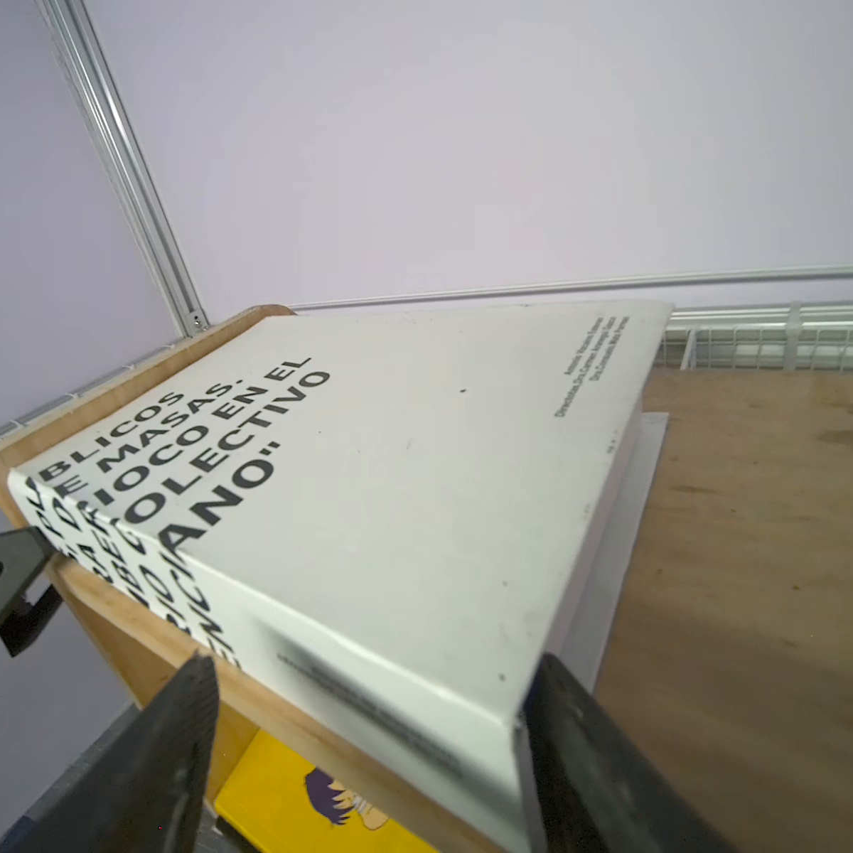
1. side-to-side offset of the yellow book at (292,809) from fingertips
Left 1.7 inches.
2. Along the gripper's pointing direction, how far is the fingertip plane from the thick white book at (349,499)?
~1.5 inches.
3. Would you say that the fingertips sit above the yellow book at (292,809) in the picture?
Yes.
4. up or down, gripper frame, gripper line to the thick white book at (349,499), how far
Up 0.5 inches.
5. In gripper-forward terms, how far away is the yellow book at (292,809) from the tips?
~3.6 inches.
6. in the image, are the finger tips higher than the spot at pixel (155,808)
Yes.
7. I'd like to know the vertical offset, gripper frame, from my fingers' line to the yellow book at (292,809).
Down 9.3 inches.
